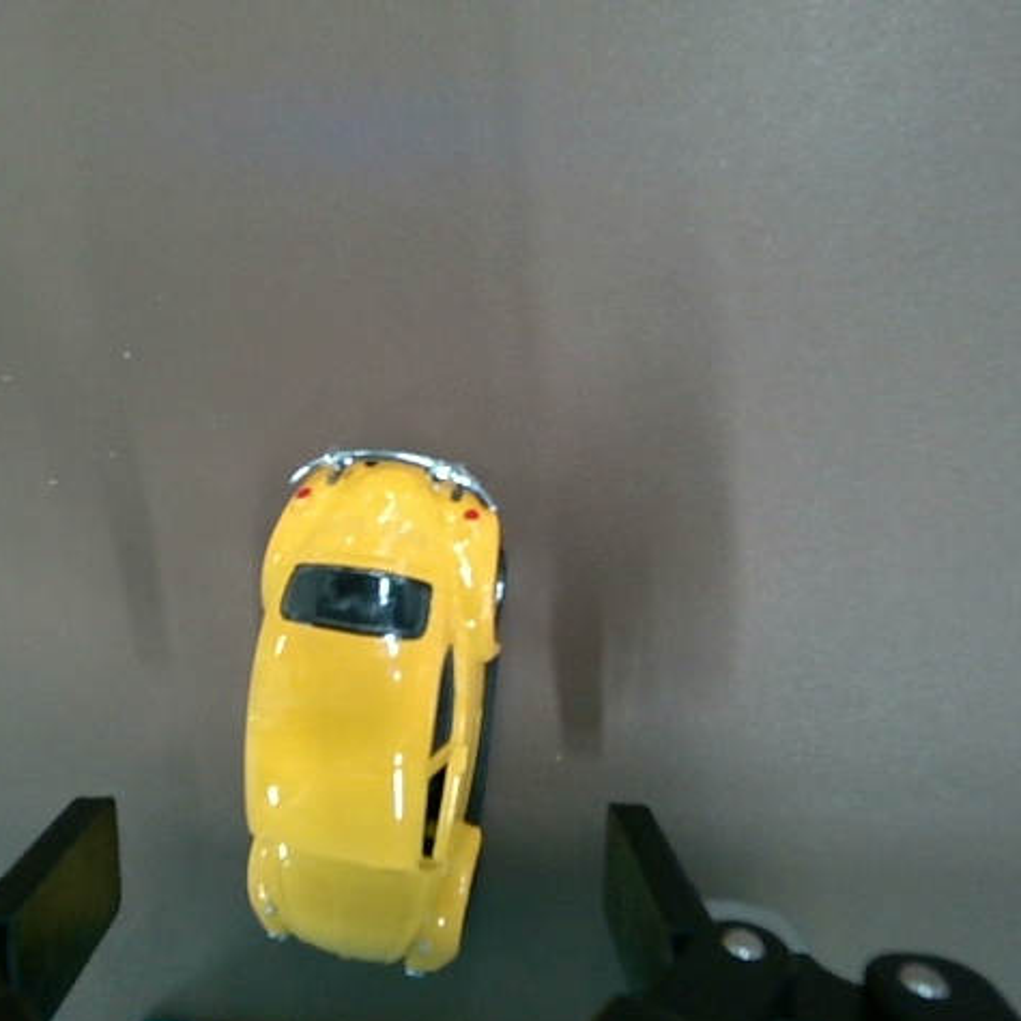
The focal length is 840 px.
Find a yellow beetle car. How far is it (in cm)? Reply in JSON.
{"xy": [383, 570], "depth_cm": 14.1}
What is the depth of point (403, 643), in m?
0.140
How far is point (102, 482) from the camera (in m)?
0.181
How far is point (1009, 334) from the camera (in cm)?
13.8
